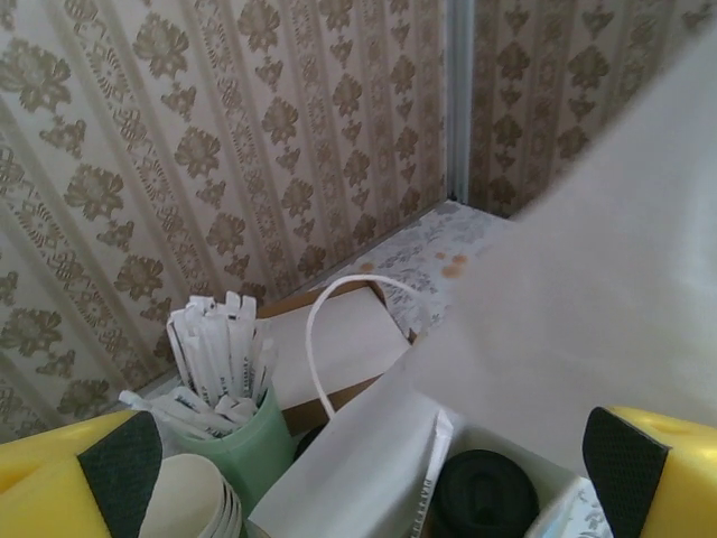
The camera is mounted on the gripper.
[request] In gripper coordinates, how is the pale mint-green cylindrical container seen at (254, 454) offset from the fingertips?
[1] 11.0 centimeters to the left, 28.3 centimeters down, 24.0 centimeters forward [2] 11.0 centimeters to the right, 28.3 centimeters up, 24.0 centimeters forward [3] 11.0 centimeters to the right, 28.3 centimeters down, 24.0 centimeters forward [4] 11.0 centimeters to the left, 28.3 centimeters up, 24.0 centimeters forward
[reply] 1
